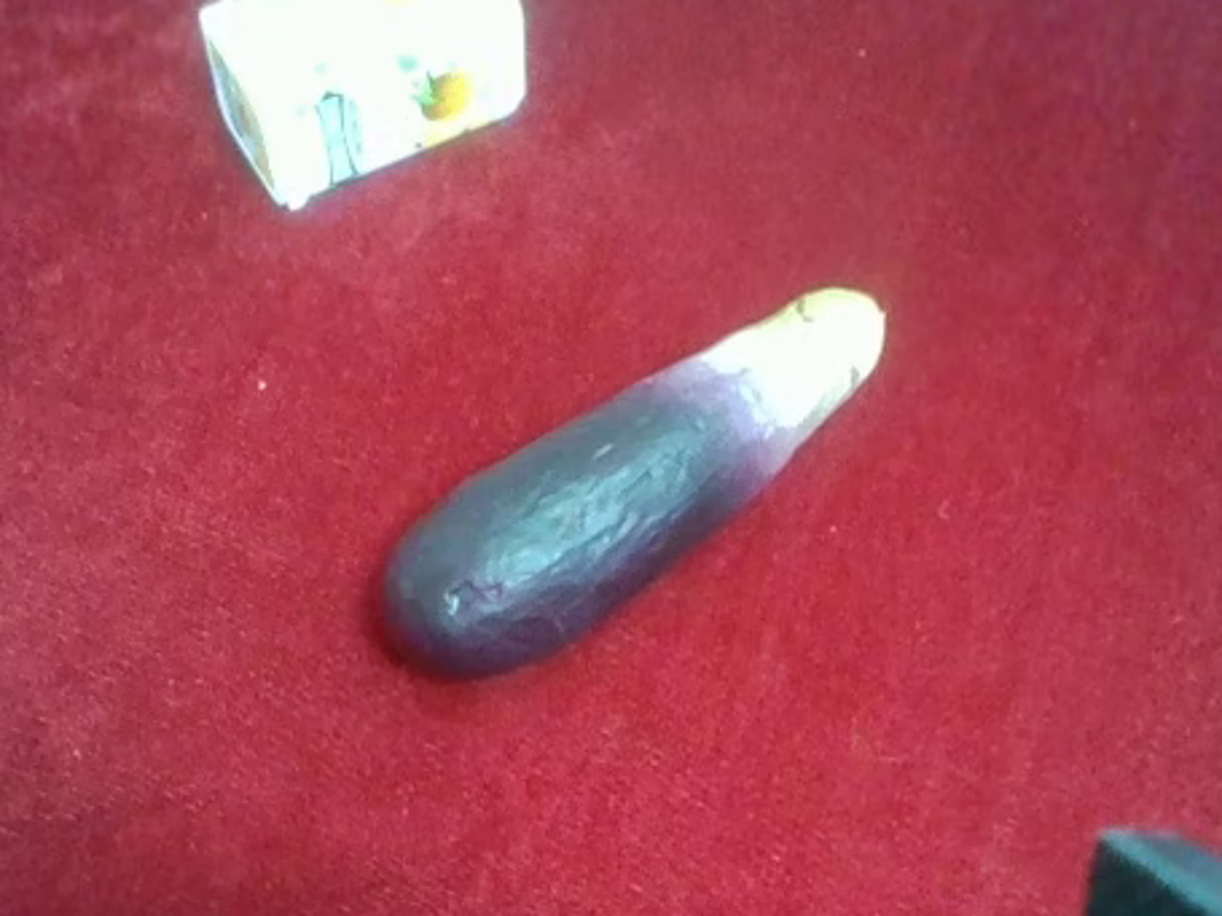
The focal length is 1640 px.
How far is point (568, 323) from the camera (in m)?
0.44
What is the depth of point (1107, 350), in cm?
43.4
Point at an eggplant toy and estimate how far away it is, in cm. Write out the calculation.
Position in the image: (605, 490)
Opposite edges: (599, 407), (682, 551)
Span in the image = sqrt((682 - 599)^2 + (551 - 407)^2) = 166 px
True span ≈ 3.9 cm
Distance from the camera = focal length * true span / span in the image = 1640 * 3.9 / 166 = 38.5 cm
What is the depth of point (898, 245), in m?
0.45
